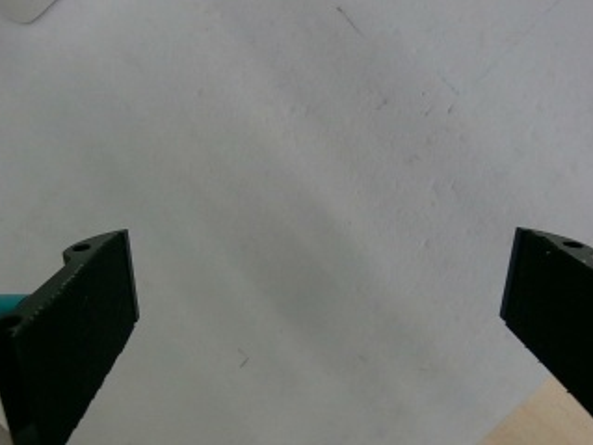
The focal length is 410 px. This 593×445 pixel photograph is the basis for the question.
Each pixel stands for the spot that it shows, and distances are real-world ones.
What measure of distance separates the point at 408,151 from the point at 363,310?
73 mm

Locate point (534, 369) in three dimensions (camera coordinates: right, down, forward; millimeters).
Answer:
(108, 67, 189)

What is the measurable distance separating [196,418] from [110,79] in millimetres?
154

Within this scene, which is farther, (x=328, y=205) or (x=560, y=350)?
(x=328, y=205)

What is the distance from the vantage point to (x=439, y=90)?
0.18 m

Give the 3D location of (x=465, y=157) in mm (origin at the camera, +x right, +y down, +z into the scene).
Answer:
(75, -29, 183)

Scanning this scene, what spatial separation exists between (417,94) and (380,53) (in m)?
0.02

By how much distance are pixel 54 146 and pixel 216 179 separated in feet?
0.24

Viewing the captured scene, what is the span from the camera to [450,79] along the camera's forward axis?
0.18 meters

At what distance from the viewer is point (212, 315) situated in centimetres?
17.8

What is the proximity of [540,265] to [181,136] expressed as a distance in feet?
0.46

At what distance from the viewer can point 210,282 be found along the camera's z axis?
17.7cm

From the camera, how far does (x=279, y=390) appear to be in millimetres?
181

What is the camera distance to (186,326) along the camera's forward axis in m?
0.18

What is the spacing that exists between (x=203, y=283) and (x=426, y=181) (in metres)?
0.11

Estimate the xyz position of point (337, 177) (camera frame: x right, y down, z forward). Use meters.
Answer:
(0.018, -0.020, 0.179)

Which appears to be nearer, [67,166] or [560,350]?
[560,350]

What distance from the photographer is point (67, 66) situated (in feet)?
0.55

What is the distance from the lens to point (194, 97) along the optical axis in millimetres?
173

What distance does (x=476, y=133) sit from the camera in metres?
0.18

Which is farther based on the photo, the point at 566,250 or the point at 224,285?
the point at 224,285
